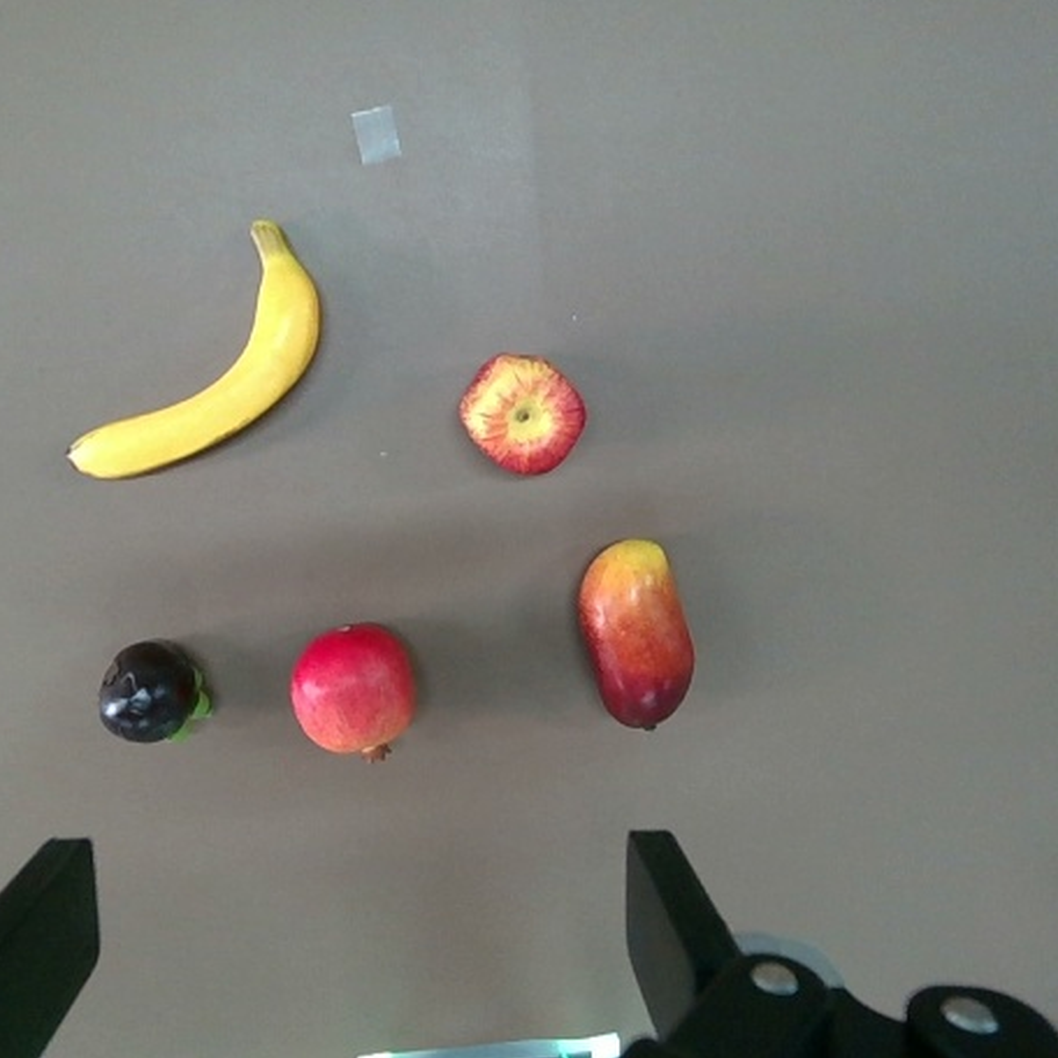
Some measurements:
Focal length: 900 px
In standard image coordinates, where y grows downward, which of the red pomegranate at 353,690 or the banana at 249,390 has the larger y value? the red pomegranate
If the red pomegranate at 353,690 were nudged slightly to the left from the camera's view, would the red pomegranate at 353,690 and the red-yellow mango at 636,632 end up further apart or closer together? further apart
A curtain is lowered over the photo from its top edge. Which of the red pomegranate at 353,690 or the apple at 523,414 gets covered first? the apple
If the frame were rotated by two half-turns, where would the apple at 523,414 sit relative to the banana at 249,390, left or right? right
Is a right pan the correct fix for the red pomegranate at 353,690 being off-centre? no
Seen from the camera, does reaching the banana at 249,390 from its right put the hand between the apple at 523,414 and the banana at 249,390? yes
